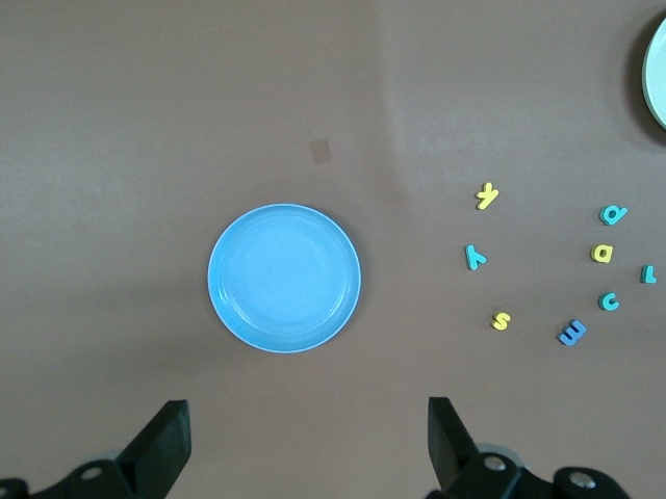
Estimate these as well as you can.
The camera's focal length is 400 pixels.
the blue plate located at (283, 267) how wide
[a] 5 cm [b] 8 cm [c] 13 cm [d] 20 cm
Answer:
d
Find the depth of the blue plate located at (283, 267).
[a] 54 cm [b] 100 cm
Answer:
a
